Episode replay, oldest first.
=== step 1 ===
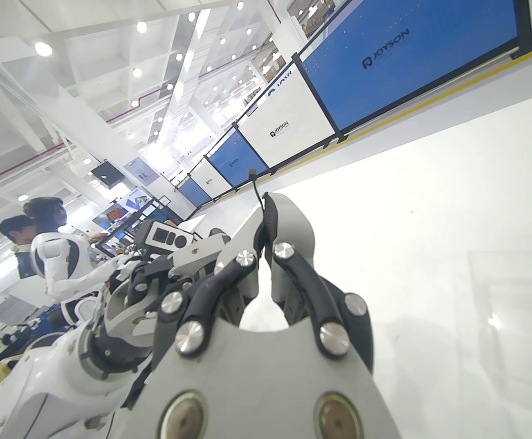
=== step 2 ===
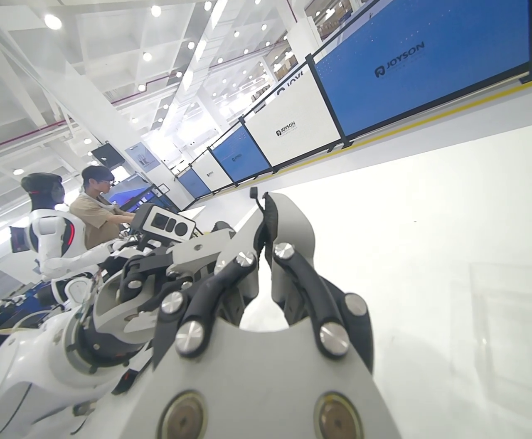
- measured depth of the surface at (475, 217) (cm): 23.8
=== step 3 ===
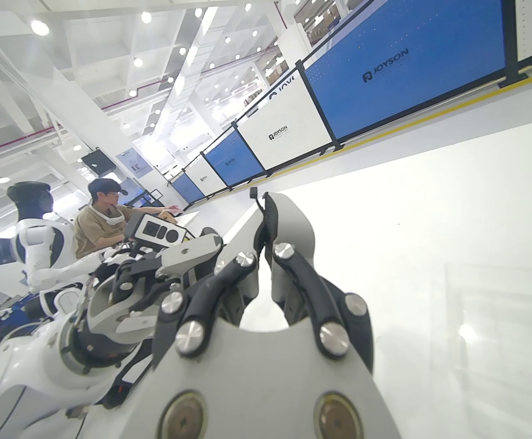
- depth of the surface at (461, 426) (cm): 13.1
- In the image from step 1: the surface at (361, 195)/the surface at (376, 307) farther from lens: surface at (361, 195)
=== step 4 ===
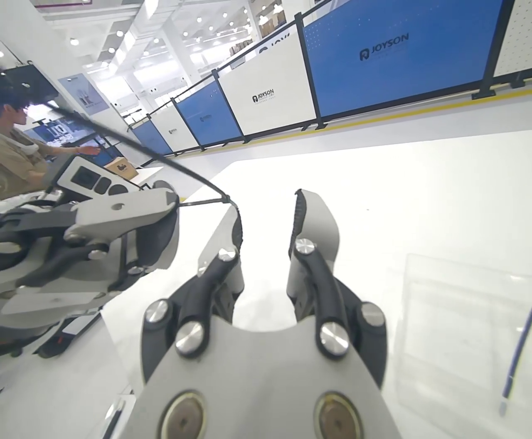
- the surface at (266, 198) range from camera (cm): 44.8
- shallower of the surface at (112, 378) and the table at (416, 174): table at (416, 174)
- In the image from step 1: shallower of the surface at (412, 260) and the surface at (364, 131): surface at (412, 260)
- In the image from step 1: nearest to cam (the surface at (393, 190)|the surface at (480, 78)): surface at (393, 190)
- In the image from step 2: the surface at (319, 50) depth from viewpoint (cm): 185.2
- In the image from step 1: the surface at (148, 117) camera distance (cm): 571.6
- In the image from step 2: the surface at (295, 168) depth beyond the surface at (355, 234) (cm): 229.2
